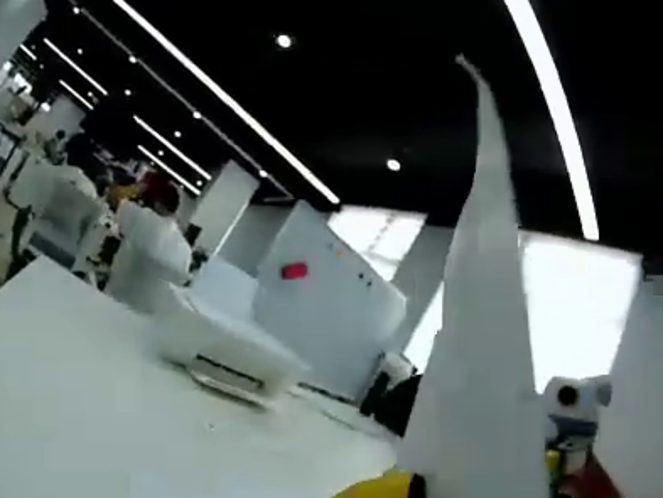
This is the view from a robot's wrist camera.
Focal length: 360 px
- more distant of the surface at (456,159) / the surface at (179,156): The surface at (179,156).
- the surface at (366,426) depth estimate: 1.25 metres.
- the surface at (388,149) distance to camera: 3.76 metres.
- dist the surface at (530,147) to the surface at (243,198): 4.67 metres.
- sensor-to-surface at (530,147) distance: 2.53 metres.
